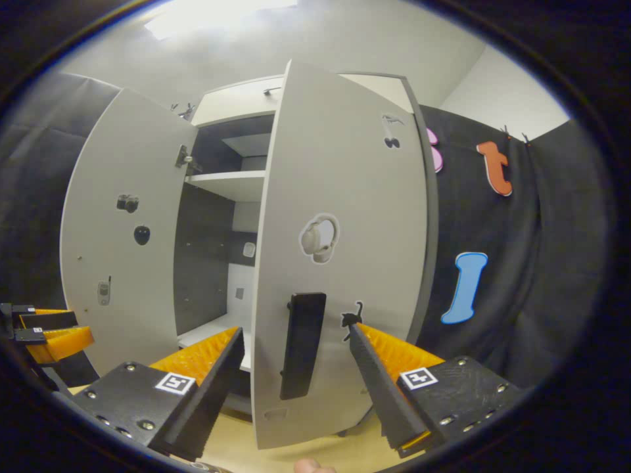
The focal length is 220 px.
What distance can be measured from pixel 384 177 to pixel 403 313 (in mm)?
216

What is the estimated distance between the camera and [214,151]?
498 millimetres

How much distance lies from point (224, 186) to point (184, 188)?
103 millimetres

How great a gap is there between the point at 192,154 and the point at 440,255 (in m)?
0.786

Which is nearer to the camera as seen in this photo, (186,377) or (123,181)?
(186,377)

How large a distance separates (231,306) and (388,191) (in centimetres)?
65.2

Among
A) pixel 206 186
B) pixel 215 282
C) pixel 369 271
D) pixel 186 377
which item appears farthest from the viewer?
pixel 215 282

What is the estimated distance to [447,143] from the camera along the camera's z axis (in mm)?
622

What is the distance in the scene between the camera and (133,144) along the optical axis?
0.797ft

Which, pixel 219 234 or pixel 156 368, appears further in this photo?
pixel 219 234

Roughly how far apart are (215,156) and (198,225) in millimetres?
231

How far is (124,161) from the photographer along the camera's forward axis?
0.770 ft

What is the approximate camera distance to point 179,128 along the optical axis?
0.345m

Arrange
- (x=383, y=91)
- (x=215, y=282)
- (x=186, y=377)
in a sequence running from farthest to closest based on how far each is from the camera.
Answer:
(x=215, y=282), (x=383, y=91), (x=186, y=377)

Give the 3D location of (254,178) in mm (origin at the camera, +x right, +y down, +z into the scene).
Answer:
(-121, -135, 396)

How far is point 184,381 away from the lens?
0.187 ft

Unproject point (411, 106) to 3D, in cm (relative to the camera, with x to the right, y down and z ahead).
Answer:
(20.8, -30.2, 32.0)

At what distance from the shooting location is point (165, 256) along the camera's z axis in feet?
1.227

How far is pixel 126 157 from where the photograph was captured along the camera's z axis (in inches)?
9.29

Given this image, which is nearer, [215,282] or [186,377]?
[186,377]

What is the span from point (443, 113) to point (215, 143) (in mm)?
931

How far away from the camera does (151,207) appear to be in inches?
12.75

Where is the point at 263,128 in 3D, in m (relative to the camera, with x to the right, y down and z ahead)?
(-0.117, -0.299, 0.434)
